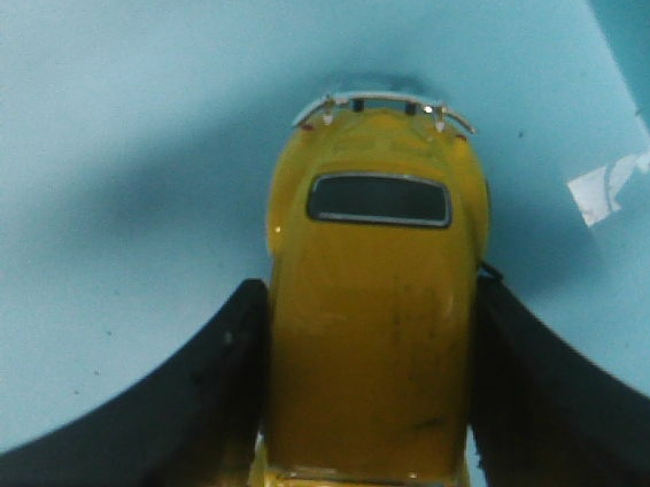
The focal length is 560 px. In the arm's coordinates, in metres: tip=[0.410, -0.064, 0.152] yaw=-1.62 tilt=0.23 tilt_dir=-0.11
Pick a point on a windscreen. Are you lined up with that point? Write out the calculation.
Windscreen: at (384, 199)
Going straight down, the gripper lands at: (366, 349)
Gap right in the picture ≈ 0.002 m
Gap up in the picture ≈ 0.032 m
Picture right, in the arm's axes = (cos(yaw), sin(yaw)) = (cos(-1.62), sin(-1.62)) = (-0.049, -0.999)
Picture up, in the arm's axes = (-sin(yaw), cos(yaw)) = (0.999, -0.049)
Move = gap right × picture right + gap up × picture up = 0.002 × (-0.049, -0.999) + 0.032 × (0.999, -0.049) = (0.032, -0.004) m
New position = tip + move = (0.410, -0.064) + (0.032, -0.004) = (0.442, -0.068) m
Length of the move = √(0.032² + (-0.004)²) = 0.032 m
Lined up (within 0.02 m)? 0.032 ≥ 0.02, so no
